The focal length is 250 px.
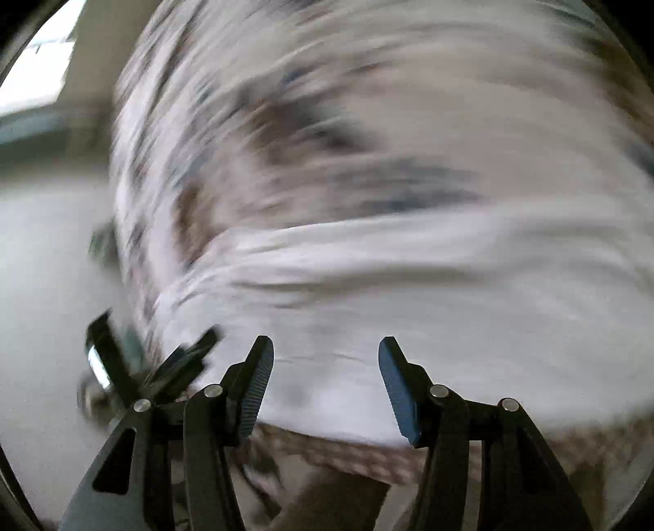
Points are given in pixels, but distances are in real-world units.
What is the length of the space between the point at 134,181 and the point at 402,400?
19.10 inches

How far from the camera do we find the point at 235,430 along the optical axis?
0.06 m

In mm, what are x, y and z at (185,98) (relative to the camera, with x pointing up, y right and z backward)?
(196, -156, -193)

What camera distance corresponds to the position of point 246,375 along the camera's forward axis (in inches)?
3.32

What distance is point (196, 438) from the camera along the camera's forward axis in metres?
0.05

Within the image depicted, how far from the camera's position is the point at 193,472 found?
38mm

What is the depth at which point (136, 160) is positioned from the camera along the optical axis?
312 mm

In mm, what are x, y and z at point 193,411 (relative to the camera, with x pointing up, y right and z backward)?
(-41, -41, -61)

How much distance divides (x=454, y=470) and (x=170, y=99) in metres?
0.40

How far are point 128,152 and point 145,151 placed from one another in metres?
0.16

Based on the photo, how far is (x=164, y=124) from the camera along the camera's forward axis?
0.751 ft

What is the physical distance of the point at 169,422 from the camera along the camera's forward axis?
0.06 m

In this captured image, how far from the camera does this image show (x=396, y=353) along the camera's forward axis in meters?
0.10
